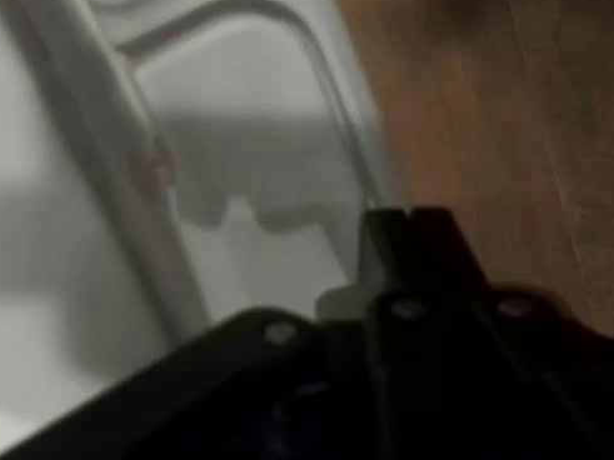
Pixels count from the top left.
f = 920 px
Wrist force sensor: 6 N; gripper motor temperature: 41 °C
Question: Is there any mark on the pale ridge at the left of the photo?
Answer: Yes, there is a small reddish-brown smudge on it.

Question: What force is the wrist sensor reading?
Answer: 6 N

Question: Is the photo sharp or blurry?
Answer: The photo is blurry, with soft edges throughout.

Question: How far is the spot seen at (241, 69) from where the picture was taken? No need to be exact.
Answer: 163 millimeters

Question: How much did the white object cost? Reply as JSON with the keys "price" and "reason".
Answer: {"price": null, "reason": "The photo can't show what the white object cost."}

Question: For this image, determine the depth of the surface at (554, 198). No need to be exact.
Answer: 877 millimeters

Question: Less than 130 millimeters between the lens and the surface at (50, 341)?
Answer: no

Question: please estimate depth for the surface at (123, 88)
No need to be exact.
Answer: 155 millimeters

